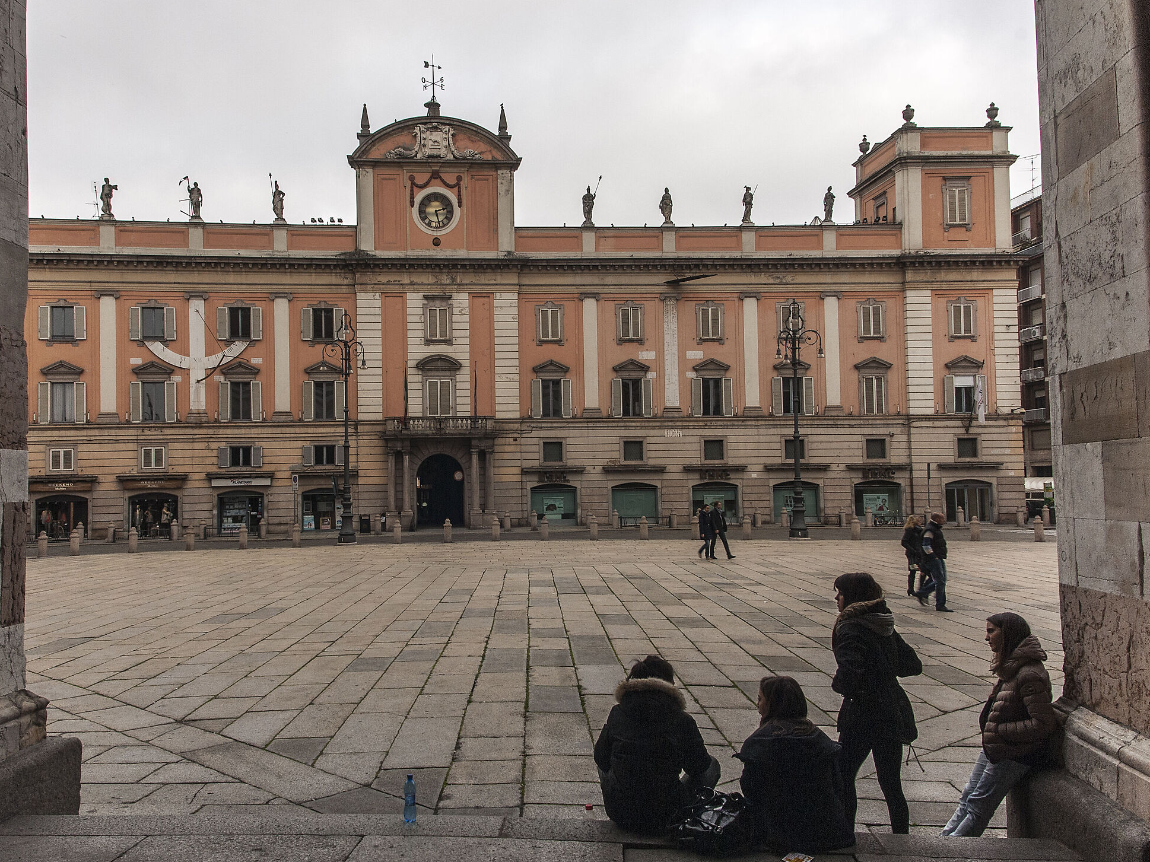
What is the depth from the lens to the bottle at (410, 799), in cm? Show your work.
Edges: (409, 774), (409, 824)
Physical size across the line of sight ≈ 24.2 cm
Size in pixels = 824 - 774 = 50 px
Focal length ≈ 990 px
Distance = focal length * physical size / size in pixels = 990 * 24.2 / 50 = 479.2 cm
